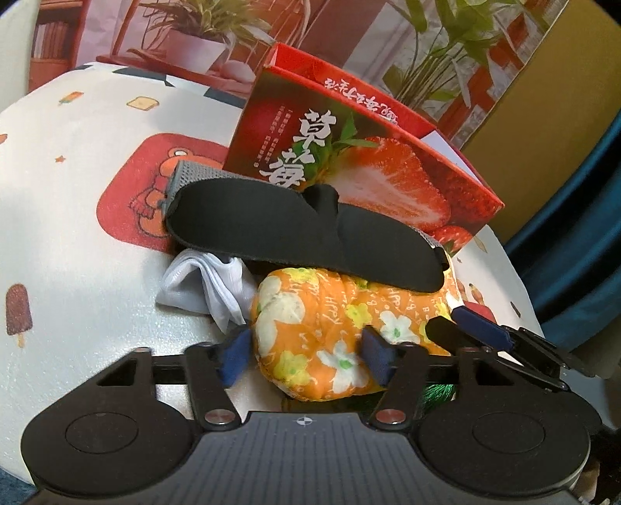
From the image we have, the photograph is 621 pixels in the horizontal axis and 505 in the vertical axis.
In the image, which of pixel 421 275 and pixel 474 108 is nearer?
pixel 421 275

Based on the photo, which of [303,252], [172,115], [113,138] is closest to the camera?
[303,252]

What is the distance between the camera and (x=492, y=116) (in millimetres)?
559

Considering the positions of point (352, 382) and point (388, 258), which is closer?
point (352, 382)

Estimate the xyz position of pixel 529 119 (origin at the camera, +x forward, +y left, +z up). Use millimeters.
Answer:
(517, -591, 371)

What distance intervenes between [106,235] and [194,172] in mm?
84

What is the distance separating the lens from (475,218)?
291 millimetres

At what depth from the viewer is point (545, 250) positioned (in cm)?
57.6

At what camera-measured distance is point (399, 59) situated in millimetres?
492

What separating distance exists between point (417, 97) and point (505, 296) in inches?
18.76

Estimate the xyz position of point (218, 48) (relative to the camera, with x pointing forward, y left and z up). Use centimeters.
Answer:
(46.7, 18.6, 44.9)

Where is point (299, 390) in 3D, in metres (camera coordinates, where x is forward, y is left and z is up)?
(0.125, 0.003, -0.061)

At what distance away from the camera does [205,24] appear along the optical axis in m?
0.42

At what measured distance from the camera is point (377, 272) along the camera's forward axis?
0.19 m

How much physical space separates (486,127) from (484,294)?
0.49 meters

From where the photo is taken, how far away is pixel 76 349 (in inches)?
4.63

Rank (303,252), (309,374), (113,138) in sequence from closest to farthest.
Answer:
(309,374) → (303,252) → (113,138)

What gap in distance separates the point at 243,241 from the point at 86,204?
14.2 cm

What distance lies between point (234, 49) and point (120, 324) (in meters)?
0.59

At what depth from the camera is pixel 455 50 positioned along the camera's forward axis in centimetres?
45.4

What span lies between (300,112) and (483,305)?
1.148 feet

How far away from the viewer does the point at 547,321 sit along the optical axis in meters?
0.44

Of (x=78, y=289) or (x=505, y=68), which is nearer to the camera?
(x=78, y=289)
